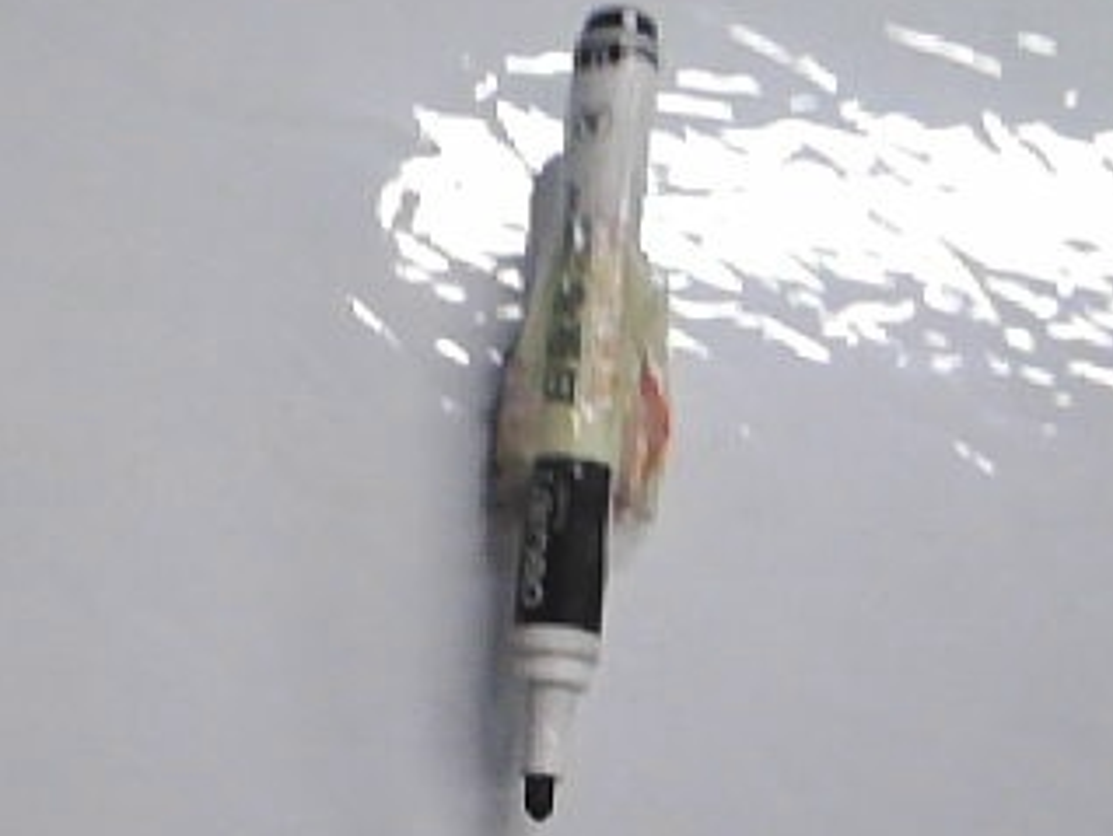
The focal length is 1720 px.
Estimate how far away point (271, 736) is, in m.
0.287
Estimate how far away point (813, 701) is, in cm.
30.0
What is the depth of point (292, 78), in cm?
32.0
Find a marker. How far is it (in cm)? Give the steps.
Position in the image: (586, 418)
Opposite edges: (525, 717), (657, 55)
Size in pixels = √((657 - 525)² + (717 - 55)²) = 675 px
Real size ≈ 12.1 cm
Distance = focal length · real size / size in pixels = 1720 · 12.1 / 675 = 30.8 cm
